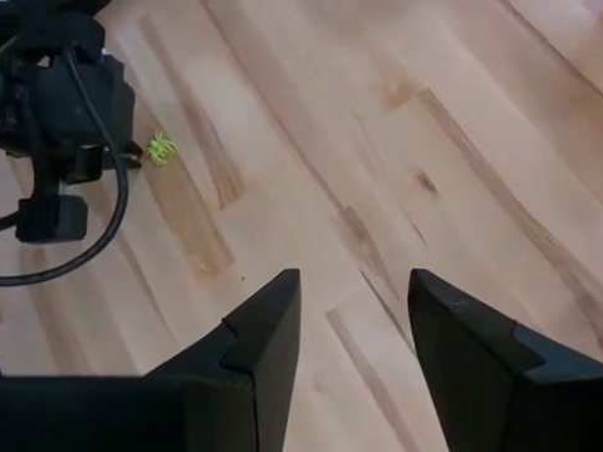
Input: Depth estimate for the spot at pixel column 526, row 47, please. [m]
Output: 0.318 metres.
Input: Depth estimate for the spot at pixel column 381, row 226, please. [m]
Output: 0.332 metres.
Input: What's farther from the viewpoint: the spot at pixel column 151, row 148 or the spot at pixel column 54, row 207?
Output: The spot at pixel column 151, row 148.
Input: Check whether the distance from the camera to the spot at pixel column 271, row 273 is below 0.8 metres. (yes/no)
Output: Yes.
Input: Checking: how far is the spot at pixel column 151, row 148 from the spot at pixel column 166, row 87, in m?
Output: 0.066 metres.
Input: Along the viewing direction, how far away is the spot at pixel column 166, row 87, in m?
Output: 0.420 metres.
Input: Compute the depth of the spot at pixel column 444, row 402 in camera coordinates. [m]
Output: 0.084 metres.
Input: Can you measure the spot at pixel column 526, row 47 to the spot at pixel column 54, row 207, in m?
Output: 0.384 metres.
